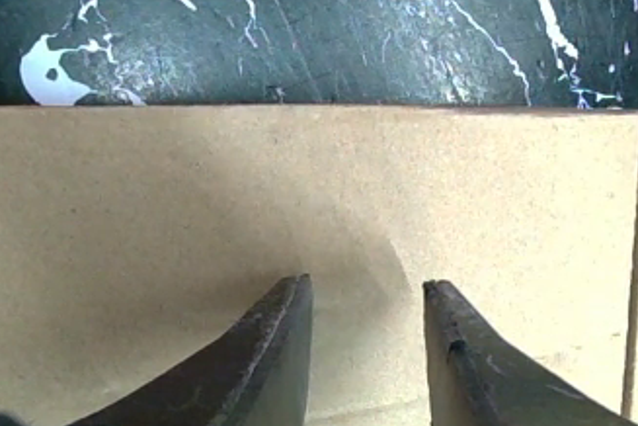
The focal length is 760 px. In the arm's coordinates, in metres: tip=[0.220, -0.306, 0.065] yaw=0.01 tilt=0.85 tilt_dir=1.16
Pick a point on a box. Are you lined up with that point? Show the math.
Box: pixel (22, 262)
Going straight down, the gripper lands at: (354, 294)
Error right in the image ≈ -0.061 m
Error up in the image ≈ 0.011 m
Image right, in the arm's axes = (cos(yaw), sin(yaw)) = (cos(0.01), sin(0.01)) = (1.000, 0.010)
Image up, in the arm's axes = (-sin(yaw), cos(yaw)) = (-0.010, 1.000)
Move = error right × image right + error up × image up = -0.061 × (1.000, 0.010) + 0.011 × (-0.010, 1.000) = (-0.061, 0.010) m
Target = tip + move = (0.220, -0.306) + (-0.061, 0.010) = (0.159, -0.296) m
Distance to move = √((-0.061)² + 0.010²) = 0.062 m
Lined up (within 0.02 m)? 0.062 ≥ 0.02, so no
